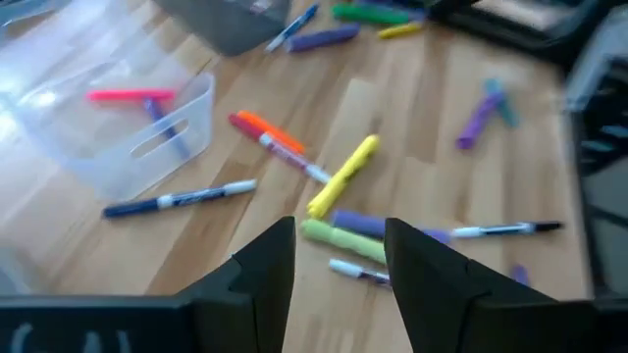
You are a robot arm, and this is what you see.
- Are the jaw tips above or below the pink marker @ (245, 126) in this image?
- below
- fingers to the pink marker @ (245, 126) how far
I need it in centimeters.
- about 27.0 centimeters
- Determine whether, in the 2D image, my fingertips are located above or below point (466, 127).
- below
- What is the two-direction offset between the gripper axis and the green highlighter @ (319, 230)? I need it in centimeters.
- left 0.8 centimeters, then down 9.1 centimeters
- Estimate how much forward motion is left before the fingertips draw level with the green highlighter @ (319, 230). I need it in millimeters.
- about 167 millimeters
